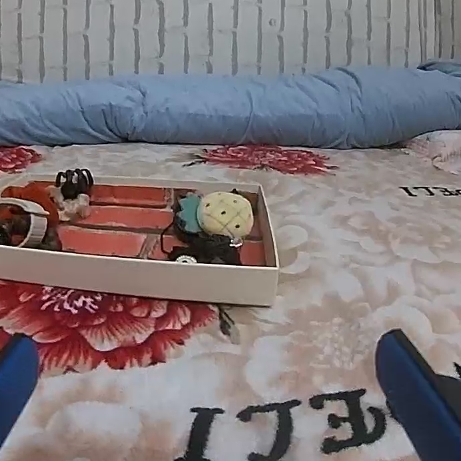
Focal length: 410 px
<question>Width across the cream round cookie-shaped charm at 224,212, please. [millimetres] A rough figure will do. Digits only.</question>
<answer>55</answer>
<question>Say the depth of the cream round cookie-shaped charm at 224,212. [millimetres] A rough figure will do. Digits only.</question>
<answer>401</answer>
